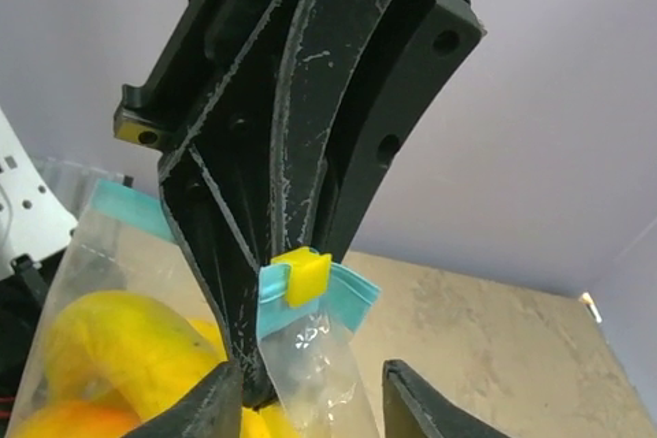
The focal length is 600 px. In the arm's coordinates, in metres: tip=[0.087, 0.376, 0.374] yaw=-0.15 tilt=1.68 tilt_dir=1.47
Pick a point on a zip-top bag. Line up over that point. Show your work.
Zip-top bag: pixel (310, 355)
Spot straight below the gripper: (305, 376)
Gap right in the image ≈ 0.000 m
Gap up in the image ≈ 0.005 m
Image right, in the arm's axes = (cos(yaw), sin(yaw)) = (cos(-0.15), sin(-0.15)) = (0.989, -0.149)
Image up, in the arm's axes = (-sin(yaw), cos(yaw)) = (0.149, 0.989)
Move = gap right · image right + gap up · image up = 0.000 · (0.989, -0.149) + 0.005 · (0.149, 0.989) = (0.001, 0.005) m
Target = tip + move = (0.087, 0.376) + (0.001, 0.005) = (0.088, 0.381) m
Length of the move = √(0.001² + 0.005²) = 0.005 m
Lined up before moving (within 0.02 m)? 0.005 < 0.02, so yes
